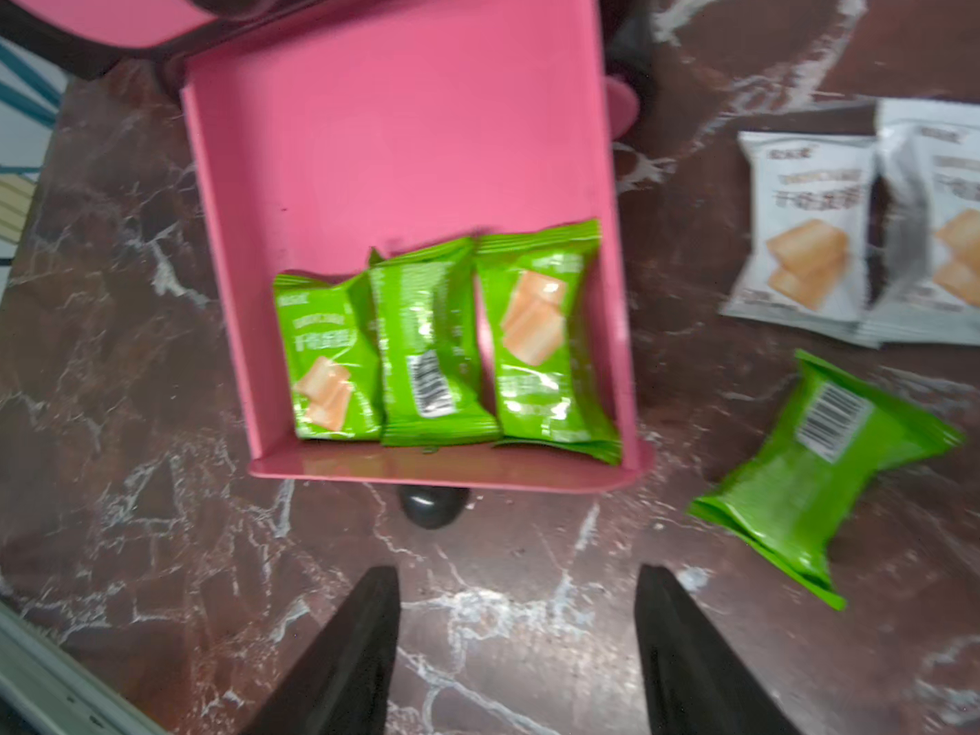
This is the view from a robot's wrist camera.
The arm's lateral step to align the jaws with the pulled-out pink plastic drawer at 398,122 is 5 cm to the left.
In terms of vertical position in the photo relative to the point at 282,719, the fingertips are further up.
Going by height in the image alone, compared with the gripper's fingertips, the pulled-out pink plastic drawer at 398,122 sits higher.
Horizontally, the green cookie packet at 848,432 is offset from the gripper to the right.
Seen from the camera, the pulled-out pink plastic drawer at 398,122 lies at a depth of 20 cm.
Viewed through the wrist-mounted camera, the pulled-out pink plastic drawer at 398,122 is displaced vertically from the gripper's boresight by 7 cm up.
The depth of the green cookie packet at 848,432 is 16 cm.
